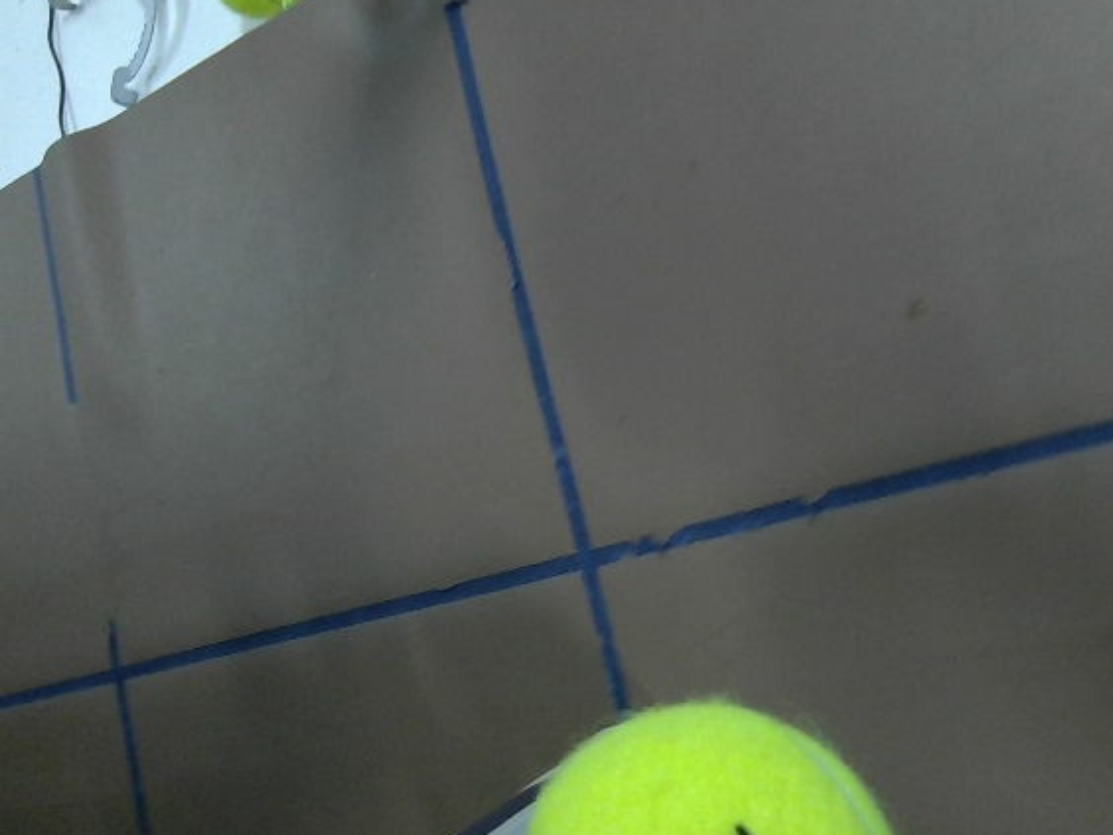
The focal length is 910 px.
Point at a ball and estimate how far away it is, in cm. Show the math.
Position in the image: (707, 804)
Endpoints: (537, 804), (877, 804)
Apparent size = 877 - 537 = 340 px
Physical size ≈ 5.1 cm
Distance from the camera = focal length · physical size / apparent size = 910 · 5.1 / 340 = 13.7 cm
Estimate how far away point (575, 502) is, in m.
0.502
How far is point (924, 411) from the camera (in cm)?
42.4
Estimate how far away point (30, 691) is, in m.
0.706
